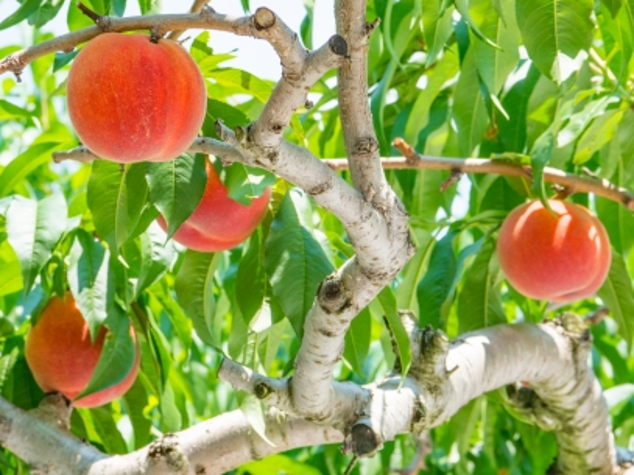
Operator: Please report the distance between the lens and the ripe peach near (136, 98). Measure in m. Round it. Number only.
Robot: 1.05
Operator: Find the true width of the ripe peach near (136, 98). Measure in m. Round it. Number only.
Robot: 0.07
